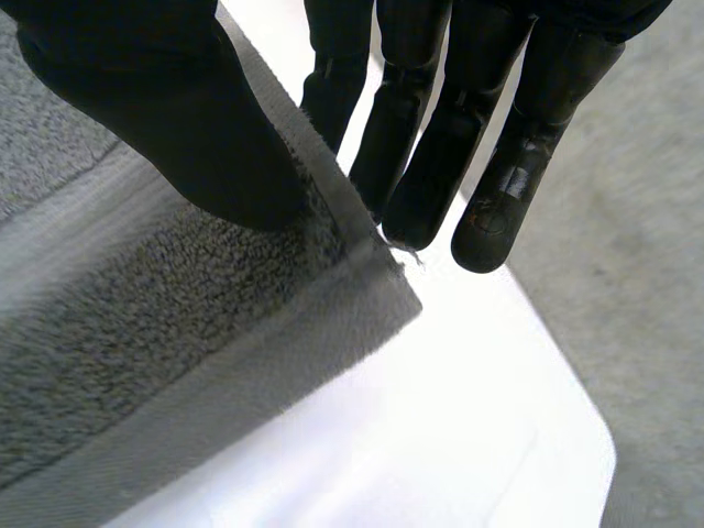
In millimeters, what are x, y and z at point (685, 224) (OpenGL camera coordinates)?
(406, 43, -515)

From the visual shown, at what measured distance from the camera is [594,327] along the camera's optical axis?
0.611m

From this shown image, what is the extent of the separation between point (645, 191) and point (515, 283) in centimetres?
20.7

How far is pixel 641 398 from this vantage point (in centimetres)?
59.6

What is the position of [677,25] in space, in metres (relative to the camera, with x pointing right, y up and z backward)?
(0.364, 0.260, -0.476)

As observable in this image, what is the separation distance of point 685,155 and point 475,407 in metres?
0.381

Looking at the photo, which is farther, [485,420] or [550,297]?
[550,297]

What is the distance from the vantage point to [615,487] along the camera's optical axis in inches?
25.71

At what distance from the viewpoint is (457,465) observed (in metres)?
0.411

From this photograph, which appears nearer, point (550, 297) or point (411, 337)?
point (411, 337)

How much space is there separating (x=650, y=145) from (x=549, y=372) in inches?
12.46

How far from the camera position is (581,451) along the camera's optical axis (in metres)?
0.557

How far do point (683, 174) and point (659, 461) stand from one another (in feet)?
1.304

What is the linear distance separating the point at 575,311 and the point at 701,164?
0.238 meters

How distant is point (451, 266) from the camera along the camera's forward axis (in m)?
0.571

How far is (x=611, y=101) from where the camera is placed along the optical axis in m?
0.531

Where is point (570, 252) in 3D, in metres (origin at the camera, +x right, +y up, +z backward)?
(0.312, 0.011, -0.605)

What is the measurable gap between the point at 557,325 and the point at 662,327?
0.130m

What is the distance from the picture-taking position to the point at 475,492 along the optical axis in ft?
1.350

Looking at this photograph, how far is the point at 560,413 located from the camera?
56.5 centimetres
